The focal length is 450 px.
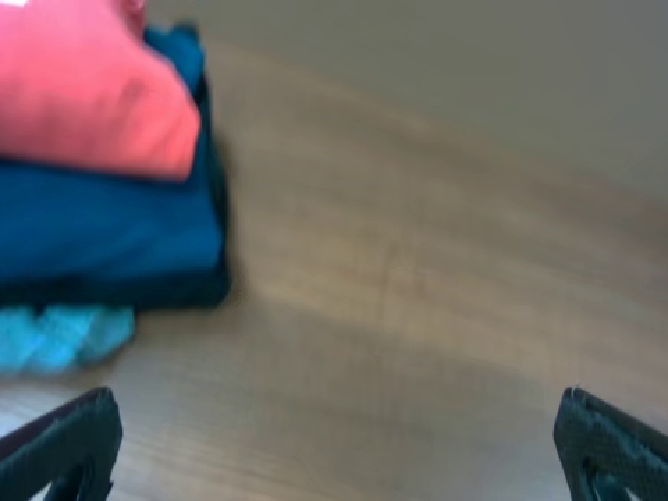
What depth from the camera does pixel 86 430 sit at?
0.08m

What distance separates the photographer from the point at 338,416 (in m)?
0.31

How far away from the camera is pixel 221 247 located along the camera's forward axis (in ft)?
0.94

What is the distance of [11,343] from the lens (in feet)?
0.81

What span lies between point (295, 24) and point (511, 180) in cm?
34.4

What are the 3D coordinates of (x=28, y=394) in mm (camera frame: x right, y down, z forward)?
(-177, 84, 263)

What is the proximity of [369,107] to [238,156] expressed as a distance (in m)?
0.22

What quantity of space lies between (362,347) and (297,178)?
195 mm

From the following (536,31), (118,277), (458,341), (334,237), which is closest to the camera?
(118,277)

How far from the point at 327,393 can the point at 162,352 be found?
116mm

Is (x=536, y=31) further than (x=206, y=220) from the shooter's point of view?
Yes

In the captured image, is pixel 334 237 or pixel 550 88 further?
pixel 550 88

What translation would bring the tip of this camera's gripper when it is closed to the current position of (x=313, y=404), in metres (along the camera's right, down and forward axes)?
(-0.014, 0.072, 0.215)

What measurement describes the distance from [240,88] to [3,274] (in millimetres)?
376

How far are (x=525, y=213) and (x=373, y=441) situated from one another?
363mm

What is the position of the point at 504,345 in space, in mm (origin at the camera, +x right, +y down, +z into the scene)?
(151, 85, 397)

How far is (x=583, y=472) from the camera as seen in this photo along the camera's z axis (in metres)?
0.08

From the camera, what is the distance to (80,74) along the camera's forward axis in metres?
0.21

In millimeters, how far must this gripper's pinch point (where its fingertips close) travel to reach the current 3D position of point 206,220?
207

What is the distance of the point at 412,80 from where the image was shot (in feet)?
1.98

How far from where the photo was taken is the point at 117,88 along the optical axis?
225 mm

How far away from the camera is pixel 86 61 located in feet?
0.71

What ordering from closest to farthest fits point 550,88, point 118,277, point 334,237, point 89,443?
point 89,443 → point 118,277 → point 334,237 → point 550,88

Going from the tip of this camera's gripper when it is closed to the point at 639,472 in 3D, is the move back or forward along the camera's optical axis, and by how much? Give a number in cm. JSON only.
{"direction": "back", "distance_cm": 2.6}

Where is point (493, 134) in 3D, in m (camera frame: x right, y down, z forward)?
(0.228, -0.166, 0.639)

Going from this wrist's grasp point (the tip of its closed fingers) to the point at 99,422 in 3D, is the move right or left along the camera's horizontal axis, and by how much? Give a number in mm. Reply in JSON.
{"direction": "left", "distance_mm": 47}

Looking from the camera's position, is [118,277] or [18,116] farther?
[118,277]
